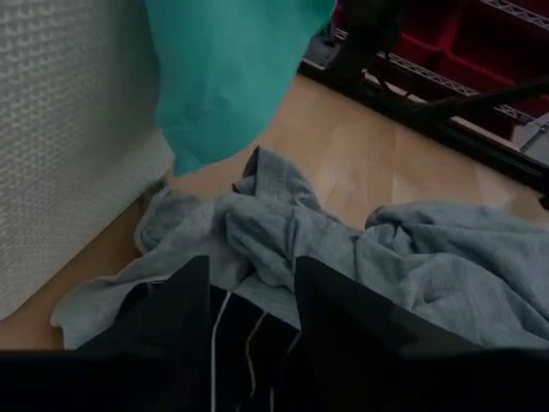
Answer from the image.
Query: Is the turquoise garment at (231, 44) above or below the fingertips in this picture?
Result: Above
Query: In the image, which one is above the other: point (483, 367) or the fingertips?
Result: The fingertips
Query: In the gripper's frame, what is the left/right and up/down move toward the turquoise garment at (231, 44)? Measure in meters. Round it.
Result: Left 0.01 meters, up 0.07 meters
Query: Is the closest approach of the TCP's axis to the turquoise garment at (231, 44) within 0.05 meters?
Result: Nope
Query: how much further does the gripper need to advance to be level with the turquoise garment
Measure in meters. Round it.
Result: 0.05 meters
